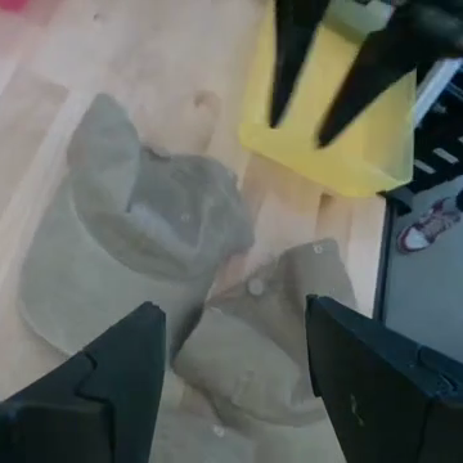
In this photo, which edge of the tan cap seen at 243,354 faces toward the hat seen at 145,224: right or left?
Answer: left
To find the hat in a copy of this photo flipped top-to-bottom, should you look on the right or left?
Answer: left
